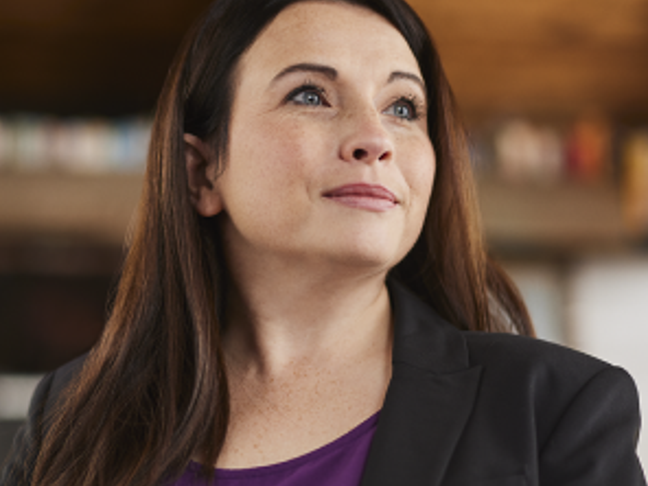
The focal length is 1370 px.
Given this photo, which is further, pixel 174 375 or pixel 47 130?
pixel 47 130

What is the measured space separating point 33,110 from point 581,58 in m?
2.60

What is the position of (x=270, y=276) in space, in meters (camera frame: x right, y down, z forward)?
(-0.05, 0.03, 1.26)

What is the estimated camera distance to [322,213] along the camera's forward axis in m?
1.17

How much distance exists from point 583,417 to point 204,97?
497mm

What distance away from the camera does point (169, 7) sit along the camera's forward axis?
6.04m

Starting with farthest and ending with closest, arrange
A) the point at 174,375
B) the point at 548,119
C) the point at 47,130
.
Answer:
1. the point at 548,119
2. the point at 47,130
3. the point at 174,375

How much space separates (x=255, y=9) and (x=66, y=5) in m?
4.83

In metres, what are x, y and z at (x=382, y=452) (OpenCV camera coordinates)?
(0.04, 0.16, 1.06)

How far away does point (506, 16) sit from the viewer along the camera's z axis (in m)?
5.19

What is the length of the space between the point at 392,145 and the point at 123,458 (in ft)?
1.17

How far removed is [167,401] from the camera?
3.97 ft

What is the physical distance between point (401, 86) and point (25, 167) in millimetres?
3872

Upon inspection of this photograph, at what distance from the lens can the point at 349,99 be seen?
1212 millimetres

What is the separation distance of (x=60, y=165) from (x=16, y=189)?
0.61 ft

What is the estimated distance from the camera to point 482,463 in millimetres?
1037

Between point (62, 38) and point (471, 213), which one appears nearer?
point (471, 213)

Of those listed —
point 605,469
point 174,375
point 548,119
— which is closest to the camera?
point 605,469

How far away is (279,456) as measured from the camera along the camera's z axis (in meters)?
1.14

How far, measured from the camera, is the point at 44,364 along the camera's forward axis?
5.28 m

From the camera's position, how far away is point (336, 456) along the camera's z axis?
1105 mm

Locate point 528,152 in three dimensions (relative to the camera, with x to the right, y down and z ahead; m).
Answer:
(0.76, -0.34, 5.22)
